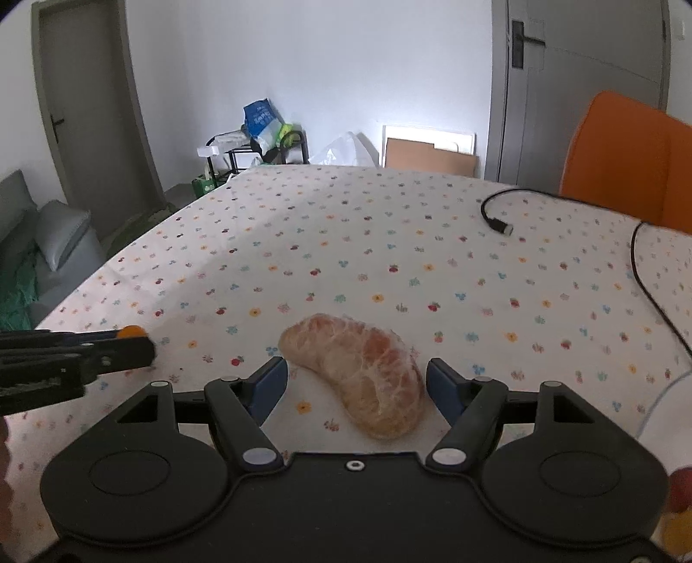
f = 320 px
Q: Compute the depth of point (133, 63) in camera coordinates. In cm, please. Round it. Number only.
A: 162
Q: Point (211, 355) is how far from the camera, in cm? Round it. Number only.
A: 18
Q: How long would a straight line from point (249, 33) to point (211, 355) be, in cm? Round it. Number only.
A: 202
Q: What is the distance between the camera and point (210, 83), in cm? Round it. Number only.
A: 168
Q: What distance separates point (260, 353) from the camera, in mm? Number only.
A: 185
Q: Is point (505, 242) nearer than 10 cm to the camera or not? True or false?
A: false
